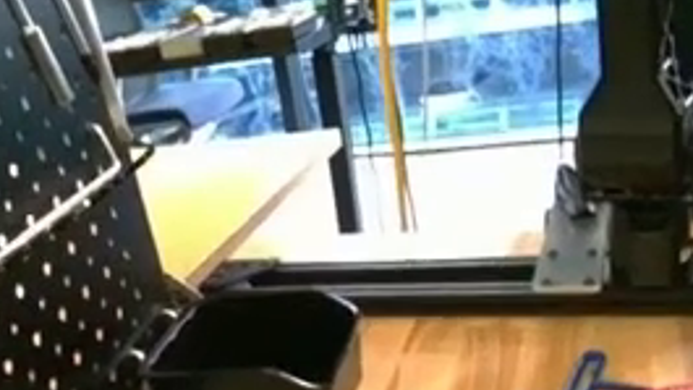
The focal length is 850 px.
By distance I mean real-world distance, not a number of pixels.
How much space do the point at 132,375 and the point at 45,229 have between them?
0.124 metres

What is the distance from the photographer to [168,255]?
94.2cm

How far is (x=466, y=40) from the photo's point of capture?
3.487 metres

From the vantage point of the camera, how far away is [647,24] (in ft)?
1.925

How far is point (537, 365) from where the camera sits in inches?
24.07

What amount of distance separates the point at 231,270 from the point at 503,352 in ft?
0.949

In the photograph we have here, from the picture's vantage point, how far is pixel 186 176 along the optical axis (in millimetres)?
1247

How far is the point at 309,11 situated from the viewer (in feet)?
7.128

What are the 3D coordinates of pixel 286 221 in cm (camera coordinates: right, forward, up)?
(-8.4, 114.9, -3.7)

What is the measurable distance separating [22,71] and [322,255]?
0.494 m

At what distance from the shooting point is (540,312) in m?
0.682

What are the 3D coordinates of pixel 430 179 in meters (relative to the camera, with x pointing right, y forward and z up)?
(0.303, 3.279, 0.050)

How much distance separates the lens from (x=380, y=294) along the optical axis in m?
0.721

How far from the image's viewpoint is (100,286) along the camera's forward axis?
17.78 inches

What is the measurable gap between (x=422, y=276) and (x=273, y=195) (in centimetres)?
38.7

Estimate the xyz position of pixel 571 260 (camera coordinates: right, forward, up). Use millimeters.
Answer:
(182, 717, -56)

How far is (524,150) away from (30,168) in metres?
3.155

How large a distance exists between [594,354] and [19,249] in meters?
0.407
